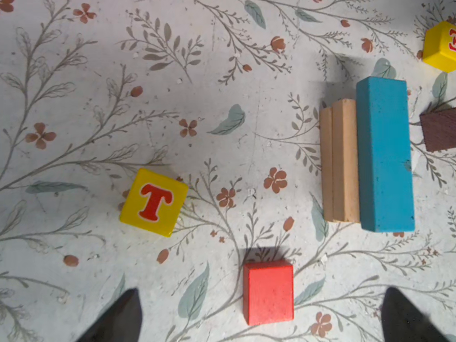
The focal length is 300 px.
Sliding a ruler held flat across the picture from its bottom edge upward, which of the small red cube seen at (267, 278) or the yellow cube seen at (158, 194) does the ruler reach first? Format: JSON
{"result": "the small red cube"}
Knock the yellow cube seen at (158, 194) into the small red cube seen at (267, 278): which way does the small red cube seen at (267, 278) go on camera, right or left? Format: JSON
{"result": "right"}
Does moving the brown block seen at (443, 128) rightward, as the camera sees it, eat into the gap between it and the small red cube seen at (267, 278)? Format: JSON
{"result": "no"}
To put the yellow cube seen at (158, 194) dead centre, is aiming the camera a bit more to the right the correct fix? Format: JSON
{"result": "no"}
